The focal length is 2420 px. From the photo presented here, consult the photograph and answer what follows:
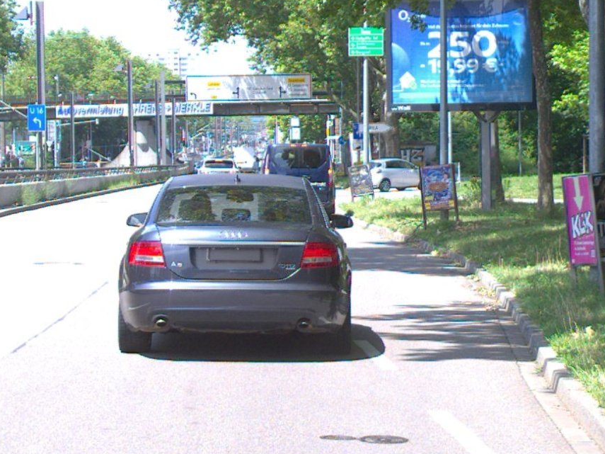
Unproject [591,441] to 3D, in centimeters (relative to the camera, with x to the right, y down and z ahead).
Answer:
(165, 122, 1384)

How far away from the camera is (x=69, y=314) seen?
24.4 metres

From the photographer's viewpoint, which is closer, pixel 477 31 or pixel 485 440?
pixel 485 440

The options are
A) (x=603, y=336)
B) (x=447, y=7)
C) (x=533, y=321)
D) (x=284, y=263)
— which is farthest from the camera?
(x=447, y=7)

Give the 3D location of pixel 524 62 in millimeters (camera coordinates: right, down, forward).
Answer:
(5390, -3966, 58795)

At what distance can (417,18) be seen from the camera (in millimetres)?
59353

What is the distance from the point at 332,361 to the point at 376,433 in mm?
5146

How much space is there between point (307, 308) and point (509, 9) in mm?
41628

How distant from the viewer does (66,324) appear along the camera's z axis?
23.3 meters

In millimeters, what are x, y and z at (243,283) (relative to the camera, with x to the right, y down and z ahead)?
(-438, 413, 17818)

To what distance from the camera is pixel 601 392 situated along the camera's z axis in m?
15.5

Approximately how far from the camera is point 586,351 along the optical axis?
1833 centimetres

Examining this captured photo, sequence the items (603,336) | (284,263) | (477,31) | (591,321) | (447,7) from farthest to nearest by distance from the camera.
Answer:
(477,31)
(447,7)
(591,321)
(603,336)
(284,263)

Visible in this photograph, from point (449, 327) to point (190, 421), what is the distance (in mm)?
9054

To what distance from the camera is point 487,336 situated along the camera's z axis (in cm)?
2204

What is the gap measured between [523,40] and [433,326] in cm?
3585

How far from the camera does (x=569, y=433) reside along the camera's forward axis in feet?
46.6

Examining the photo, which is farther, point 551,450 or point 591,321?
point 591,321

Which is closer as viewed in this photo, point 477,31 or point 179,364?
point 179,364

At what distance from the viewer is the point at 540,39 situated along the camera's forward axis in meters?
58.6

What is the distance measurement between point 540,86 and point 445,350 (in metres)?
38.6

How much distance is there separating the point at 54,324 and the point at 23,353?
3781mm

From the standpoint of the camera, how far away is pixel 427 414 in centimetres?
1521
